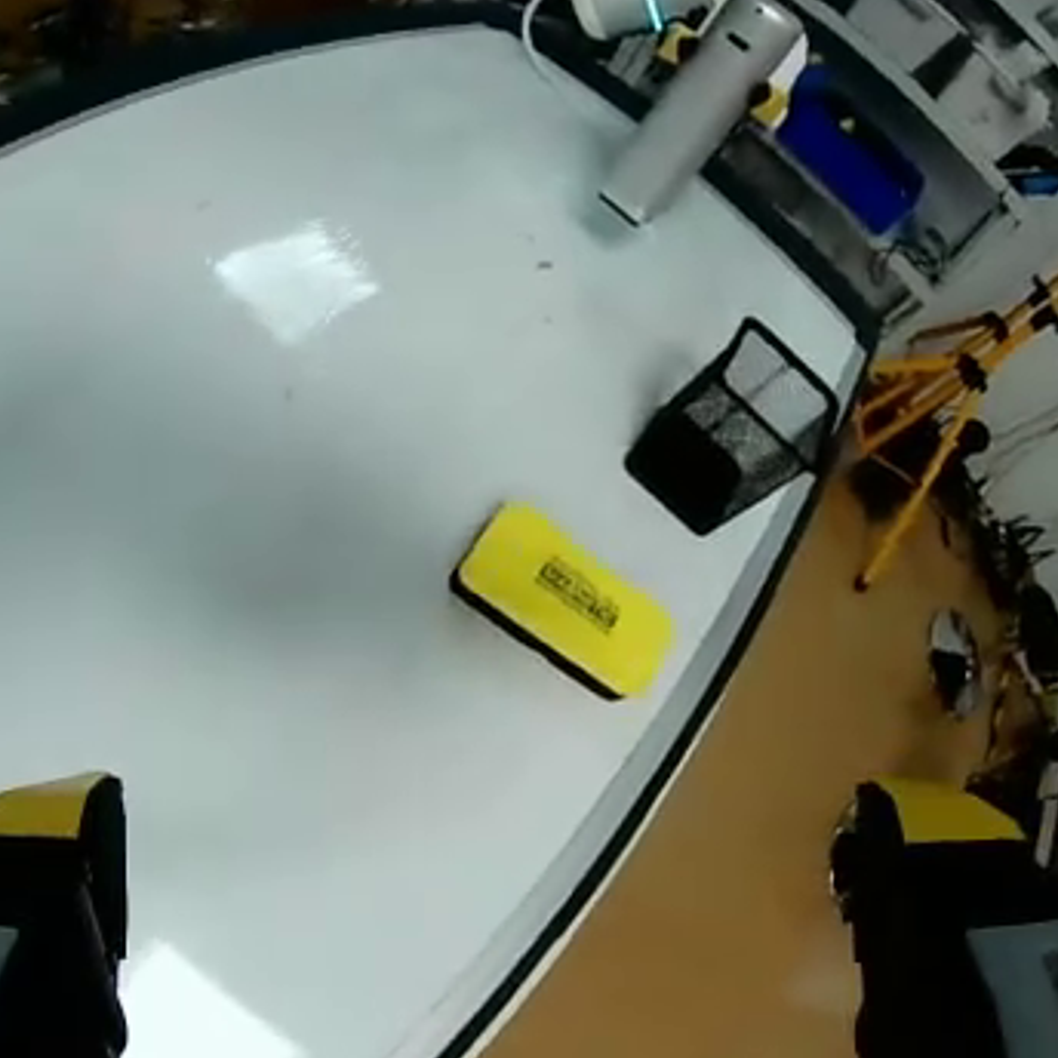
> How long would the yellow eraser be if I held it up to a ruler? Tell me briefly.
The real-world length of the yellow eraser comes to approximately 11.0 cm.
